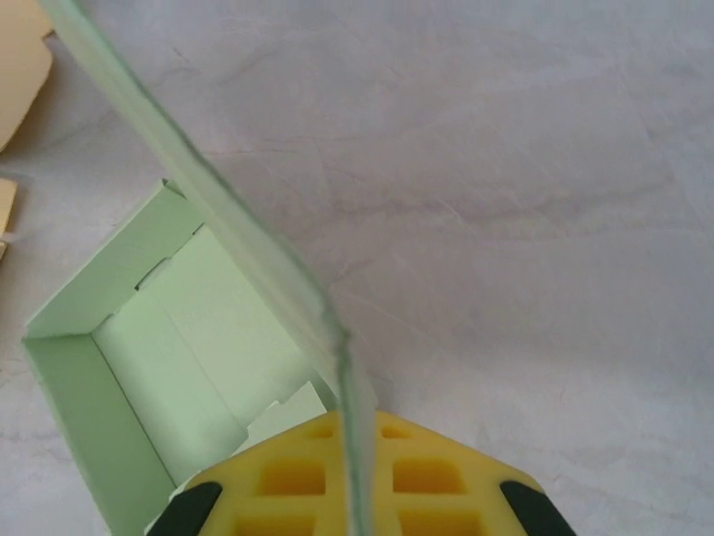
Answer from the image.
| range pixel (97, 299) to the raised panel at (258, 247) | 90 millimeters. |
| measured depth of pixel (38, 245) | 269 millimeters. |
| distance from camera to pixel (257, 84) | 254 millimeters. |
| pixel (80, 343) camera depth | 235 millimeters. |
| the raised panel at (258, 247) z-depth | 227 millimeters. |
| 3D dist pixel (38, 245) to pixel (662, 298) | 337 millimeters. |
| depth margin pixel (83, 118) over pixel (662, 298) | 98 millimeters. |
